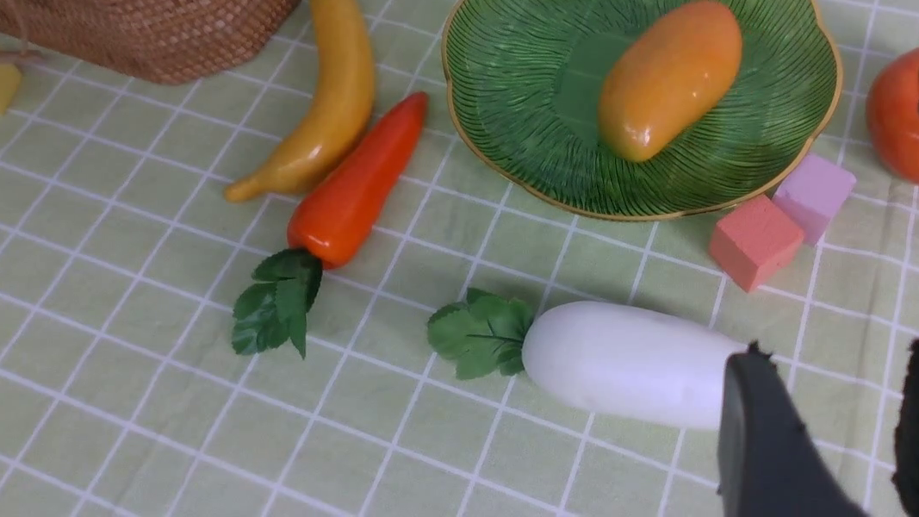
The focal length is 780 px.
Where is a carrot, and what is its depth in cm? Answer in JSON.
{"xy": [337, 214], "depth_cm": 46.0}
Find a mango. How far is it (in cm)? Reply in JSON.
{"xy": [673, 71], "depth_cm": 46.3}
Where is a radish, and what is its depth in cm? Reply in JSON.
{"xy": [624, 360], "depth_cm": 39.2}
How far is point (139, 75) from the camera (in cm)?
55.7
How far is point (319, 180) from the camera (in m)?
0.502
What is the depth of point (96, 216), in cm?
50.9
